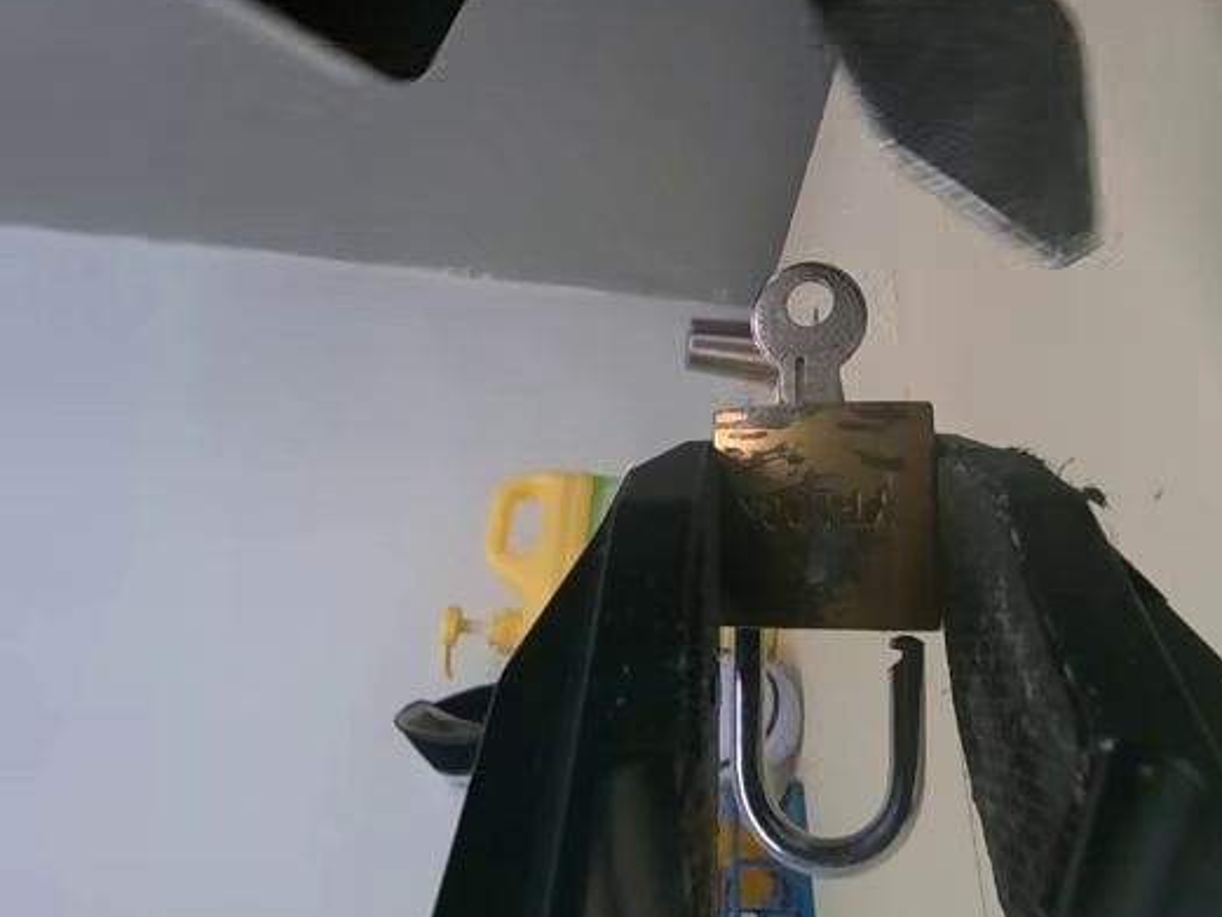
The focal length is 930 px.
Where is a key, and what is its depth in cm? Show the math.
Position in the image: (800, 343)
Endpoints: (751, 333), (866, 333)
Span in pixels = 866 - 751 = 115 px
Real span ≈ 1.4 cm
Depth = focal length * real span / span in pixels = 930 * 1.4 / 115 = 11.3 cm
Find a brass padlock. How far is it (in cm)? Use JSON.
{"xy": [824, 514], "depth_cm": 9.4}
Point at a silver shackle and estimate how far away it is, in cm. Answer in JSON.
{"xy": [906, 739], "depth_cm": 10.4}
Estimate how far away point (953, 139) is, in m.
0.11
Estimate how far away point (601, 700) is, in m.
0.06
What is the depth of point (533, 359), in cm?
85.0
